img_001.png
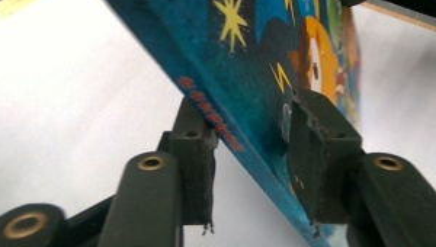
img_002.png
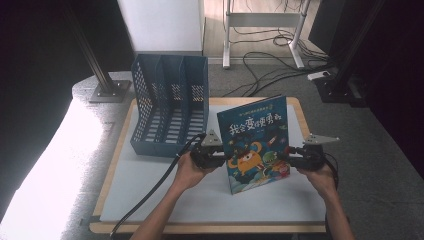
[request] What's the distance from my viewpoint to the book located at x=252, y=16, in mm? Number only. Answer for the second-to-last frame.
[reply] 94
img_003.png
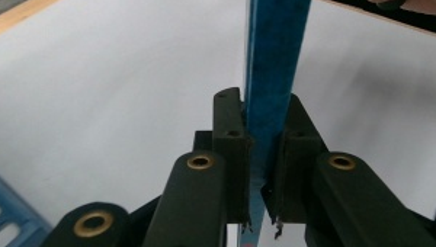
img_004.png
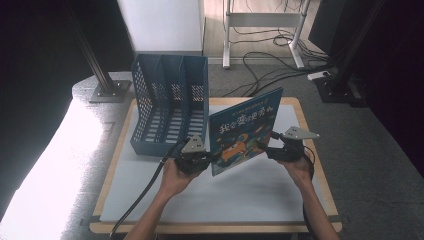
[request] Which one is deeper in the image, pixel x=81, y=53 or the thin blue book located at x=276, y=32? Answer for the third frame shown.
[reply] pixel x=81, y=53
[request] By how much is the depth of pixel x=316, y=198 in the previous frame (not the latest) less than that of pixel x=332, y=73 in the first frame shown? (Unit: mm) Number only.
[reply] 112
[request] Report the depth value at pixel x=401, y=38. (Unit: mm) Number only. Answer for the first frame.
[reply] 330
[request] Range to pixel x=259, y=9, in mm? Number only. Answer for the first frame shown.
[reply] 99
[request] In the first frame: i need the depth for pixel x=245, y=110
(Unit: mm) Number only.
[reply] 87
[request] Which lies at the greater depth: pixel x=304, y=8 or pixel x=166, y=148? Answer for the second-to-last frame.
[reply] pixel x=166, y=148
